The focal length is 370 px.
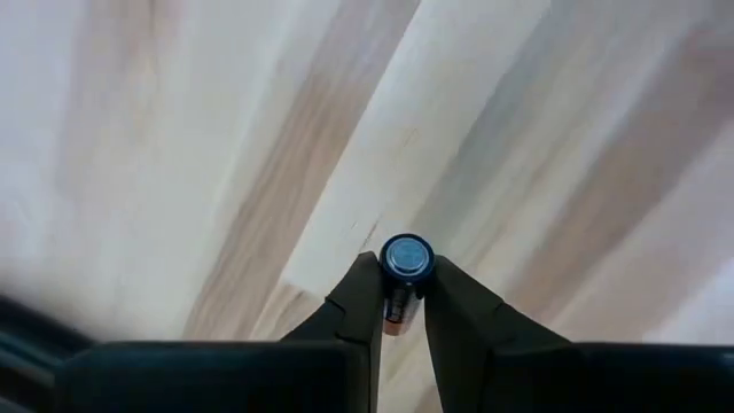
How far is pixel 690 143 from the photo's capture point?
14.9 cm

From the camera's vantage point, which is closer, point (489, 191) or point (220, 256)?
point (489, 191)

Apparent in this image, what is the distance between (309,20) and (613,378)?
15.5 centimetres

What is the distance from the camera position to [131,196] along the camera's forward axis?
0.624 feet

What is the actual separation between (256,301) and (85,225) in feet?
0.333

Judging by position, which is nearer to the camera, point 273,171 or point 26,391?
point 273,171

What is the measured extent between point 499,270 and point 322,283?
0.090 m

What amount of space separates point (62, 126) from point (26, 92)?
0.067 ft

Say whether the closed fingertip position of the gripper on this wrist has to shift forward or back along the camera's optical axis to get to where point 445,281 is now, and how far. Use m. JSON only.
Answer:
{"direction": "back", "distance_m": 0.024}

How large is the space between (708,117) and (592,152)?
4.3 cm

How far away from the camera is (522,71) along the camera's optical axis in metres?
0.147

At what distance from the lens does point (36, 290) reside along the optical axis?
0.730 feet

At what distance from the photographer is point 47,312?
228 mm

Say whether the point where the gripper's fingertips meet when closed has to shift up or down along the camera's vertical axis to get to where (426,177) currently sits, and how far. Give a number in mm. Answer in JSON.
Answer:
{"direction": "up", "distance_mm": 34}

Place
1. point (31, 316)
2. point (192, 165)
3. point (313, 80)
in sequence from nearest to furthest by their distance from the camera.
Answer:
point (313, 80) → point (192, 165) → point (31, 316)

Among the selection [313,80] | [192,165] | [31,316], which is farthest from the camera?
[31,316]

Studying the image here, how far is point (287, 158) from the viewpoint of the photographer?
0.173m

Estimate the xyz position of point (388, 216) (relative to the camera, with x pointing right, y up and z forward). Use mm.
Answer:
(8, -3, 177)

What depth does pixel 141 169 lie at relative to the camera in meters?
0.183

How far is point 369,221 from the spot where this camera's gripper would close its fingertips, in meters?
0.072

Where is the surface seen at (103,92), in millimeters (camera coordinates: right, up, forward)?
(-124, 55, 171)

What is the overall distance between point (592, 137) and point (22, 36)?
0.253 metres

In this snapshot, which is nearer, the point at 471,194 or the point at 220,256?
the point at 471,194

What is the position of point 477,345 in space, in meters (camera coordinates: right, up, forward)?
(0.019, -0.023, 0.064)

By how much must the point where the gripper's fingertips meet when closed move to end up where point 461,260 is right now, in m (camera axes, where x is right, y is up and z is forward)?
(0.034, -0.006, 0.072)

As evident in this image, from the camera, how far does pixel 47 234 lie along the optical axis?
20.6 centimetres

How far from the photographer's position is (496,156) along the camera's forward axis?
161 mm
